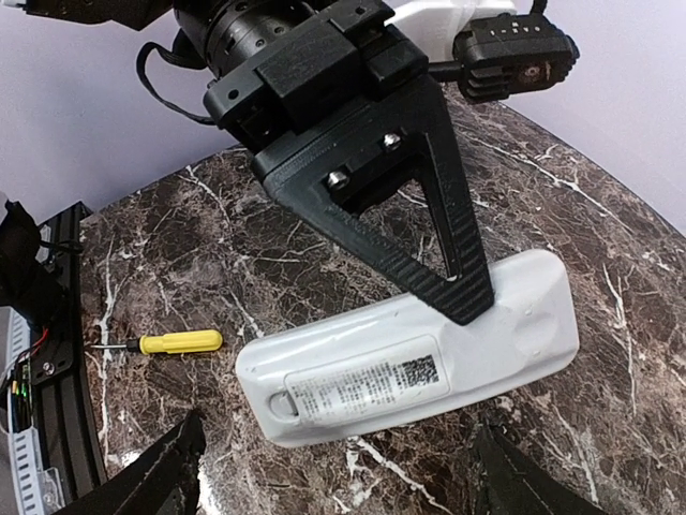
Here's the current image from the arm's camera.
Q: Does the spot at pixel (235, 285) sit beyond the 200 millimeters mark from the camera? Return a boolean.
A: True
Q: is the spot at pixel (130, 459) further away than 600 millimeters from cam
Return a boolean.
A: False
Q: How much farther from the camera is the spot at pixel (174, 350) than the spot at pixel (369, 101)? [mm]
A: 201
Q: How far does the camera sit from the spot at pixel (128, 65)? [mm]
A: 403
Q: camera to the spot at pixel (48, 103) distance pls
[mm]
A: 372
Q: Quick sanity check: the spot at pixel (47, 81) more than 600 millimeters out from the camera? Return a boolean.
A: False
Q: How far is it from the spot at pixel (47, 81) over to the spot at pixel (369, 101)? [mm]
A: 502
